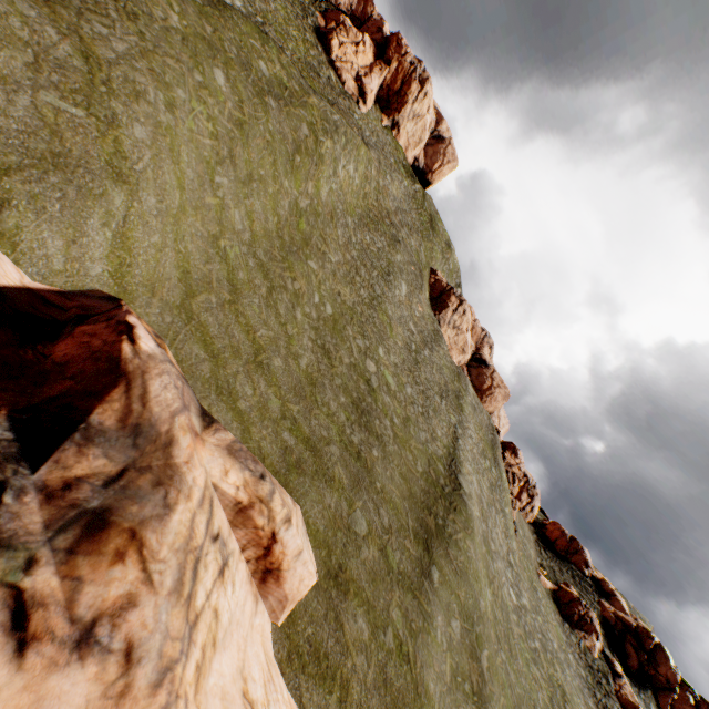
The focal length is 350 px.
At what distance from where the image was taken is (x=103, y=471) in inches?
283

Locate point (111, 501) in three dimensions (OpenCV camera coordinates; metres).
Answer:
(-4.62, 2.79, 6.73)

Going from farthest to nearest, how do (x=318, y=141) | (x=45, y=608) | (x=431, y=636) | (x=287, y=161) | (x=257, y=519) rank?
(x=318, y=141) > (x=287, y=161) > (x=431, y=636) > (x=257, y=519) > (x=45, y=608)

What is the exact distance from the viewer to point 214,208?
16953 millimetres

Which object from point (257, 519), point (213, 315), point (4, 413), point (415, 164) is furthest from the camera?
point (415, 164)

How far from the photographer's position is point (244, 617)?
9562 mm

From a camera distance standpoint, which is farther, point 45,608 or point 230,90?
point 230,90

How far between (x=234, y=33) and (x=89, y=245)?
67.5 feet

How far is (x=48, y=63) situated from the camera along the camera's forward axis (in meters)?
10.3

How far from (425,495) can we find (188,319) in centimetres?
1943

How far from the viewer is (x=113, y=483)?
7.07m

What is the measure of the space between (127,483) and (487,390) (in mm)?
54873

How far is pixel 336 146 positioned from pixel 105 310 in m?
29.5

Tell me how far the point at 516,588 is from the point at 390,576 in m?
24.7

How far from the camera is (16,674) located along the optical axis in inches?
187

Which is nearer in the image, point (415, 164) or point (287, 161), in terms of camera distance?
point (287, 161)

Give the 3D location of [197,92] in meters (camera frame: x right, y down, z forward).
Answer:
(-7.32, -12.24, 16.56)

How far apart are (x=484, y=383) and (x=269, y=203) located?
44875mm

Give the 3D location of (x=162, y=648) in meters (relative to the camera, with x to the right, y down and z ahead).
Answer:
(-3.29, 5.03, 6.07)

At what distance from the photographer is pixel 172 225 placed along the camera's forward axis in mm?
13617

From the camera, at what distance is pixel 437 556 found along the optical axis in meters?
21.3

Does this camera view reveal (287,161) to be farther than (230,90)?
Yes

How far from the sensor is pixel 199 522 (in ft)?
27.2
